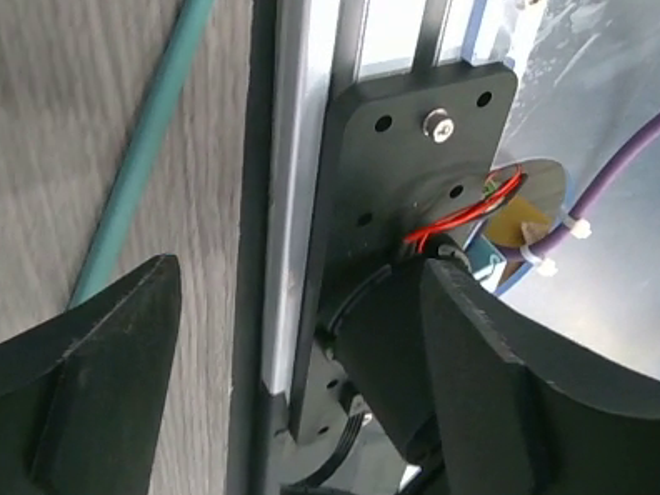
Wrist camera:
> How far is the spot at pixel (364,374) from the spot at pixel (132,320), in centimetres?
13.6 cm
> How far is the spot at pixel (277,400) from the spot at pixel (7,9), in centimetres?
21.2 cm
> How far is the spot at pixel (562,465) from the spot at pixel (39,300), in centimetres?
15.8 cm
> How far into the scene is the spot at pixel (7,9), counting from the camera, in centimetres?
13.0 cm
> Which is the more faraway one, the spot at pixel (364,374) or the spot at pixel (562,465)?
the spot at pixel (364,374)
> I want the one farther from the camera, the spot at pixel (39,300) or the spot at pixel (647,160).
the spot at pixel (647,160)
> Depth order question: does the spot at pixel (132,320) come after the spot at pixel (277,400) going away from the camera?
no
